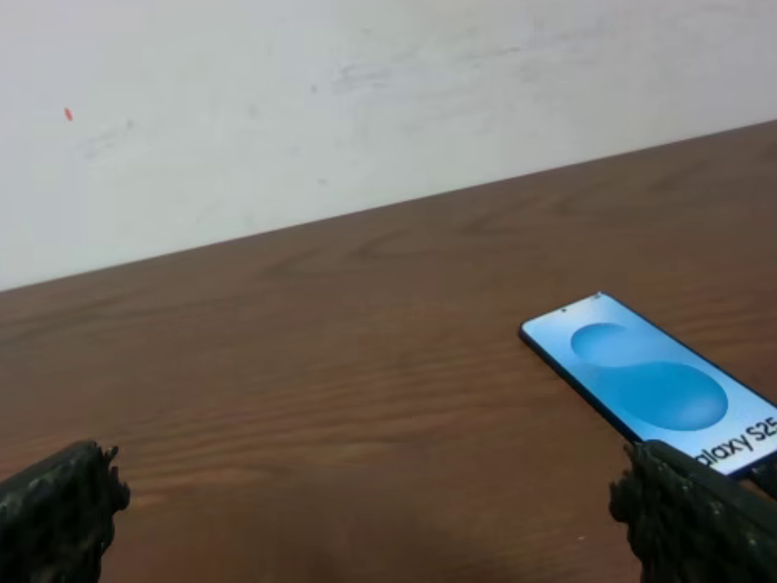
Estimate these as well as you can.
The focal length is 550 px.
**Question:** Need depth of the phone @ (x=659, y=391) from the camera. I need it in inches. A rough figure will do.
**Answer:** The camera sees the phone @ (x=659, y=391) at a depth of 12in.

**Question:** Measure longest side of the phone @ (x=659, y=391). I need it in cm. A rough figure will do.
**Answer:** The actual length of the phone @ (x=659, y=391) is close to 15cm.

